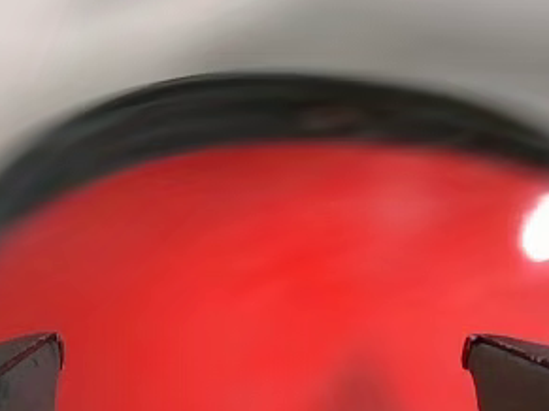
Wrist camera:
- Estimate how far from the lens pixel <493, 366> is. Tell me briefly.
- 0.100m or so.
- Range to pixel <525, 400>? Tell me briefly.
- Looks like 0.089m.
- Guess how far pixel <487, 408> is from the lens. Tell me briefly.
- 0.099m, roughly.
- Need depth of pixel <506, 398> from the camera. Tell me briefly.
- 0.094m, roughly.
